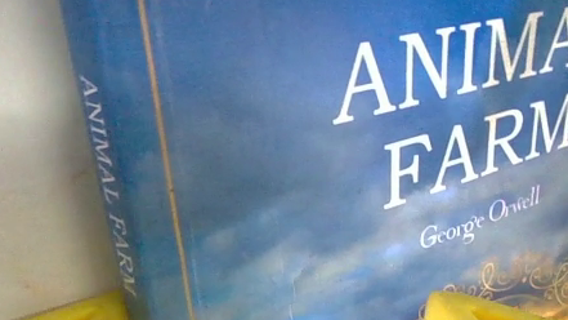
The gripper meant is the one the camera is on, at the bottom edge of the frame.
fingers-to-book located at (379, 56) vertical offset, tool frame (centimeters; count down as positive) ... -5
the book located at (379, 56) horizontal side vs hand ... right
